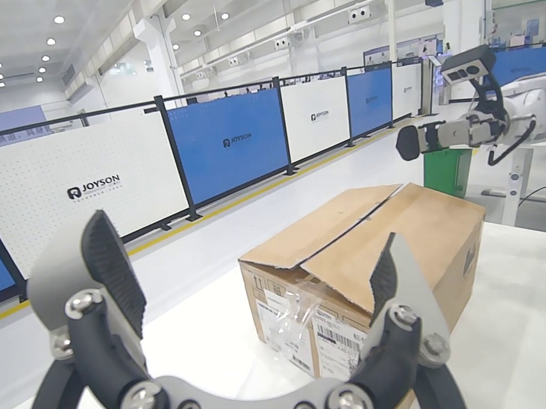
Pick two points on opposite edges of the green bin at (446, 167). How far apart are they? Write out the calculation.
Physical span ≈ 30.3 cm
Edges: (424, 166), (468, 173)
Span in the image = √((468 − 424)² + (173 − 166)²) = 45 px
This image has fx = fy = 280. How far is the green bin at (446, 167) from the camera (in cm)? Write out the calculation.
Distance from the camera = focal length × physical span / span in the image = 280 × 30.3 / 45 = 188.5 cm
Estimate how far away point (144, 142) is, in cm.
228.8
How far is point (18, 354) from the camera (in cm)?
144.6
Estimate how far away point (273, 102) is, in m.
3.032
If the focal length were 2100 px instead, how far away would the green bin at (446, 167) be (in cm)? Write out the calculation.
Distance from the camera = focal length × physical span / span in the image = 2100 × 30.3 / 45 = 1414.0 cm
